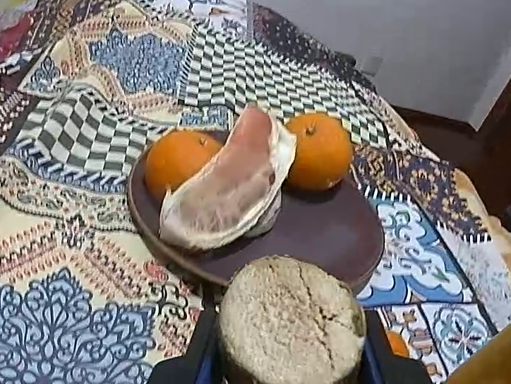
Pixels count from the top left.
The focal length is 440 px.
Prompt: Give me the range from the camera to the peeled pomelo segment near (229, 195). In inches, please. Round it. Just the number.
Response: 11

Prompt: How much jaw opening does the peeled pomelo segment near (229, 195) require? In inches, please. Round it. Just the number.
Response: 2

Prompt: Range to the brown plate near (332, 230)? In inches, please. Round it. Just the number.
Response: 13

